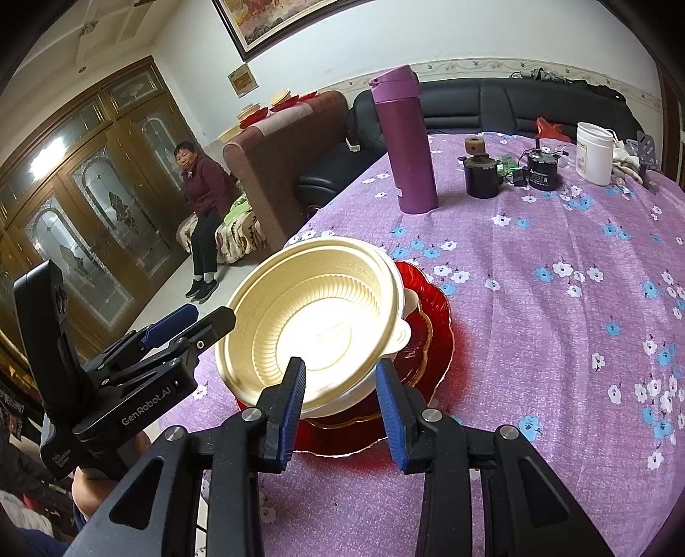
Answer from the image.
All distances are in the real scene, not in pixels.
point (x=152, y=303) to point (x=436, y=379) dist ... 279.6 centimeters
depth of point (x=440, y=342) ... 18.7 centimeters
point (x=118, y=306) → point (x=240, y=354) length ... 282.4 centimeters
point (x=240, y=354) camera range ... 19.0 centimeters
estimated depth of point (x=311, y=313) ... 21.3 centimeters
